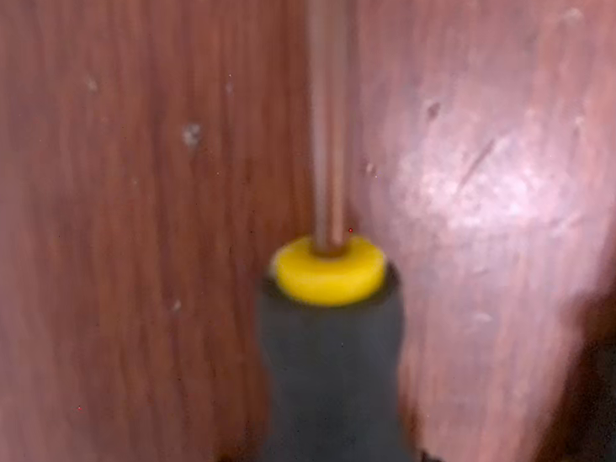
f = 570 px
Input: How far away from the viewer does the point at column 196, row 410 sit? (in meters) Use a full sentence.
Output: Relative to the camera, the point at column 196, row 410 sits at a depth of 0.095m.
Input: I'm wondering how far the point at column 196, row 410 is from the point at column 294, row 194. (in meters) Use a full sentence.
Output: Taking depth into account, the point at column 294, row 194 and the point at column 196, row 410 are 0.038m apart.
Input: What distance separates the point at column 460, row 402 from the camera? (in meters) Use a full sentence.
Output: Along the camera's viewing axis, the point at column 460, row 402 is 0.100m out.
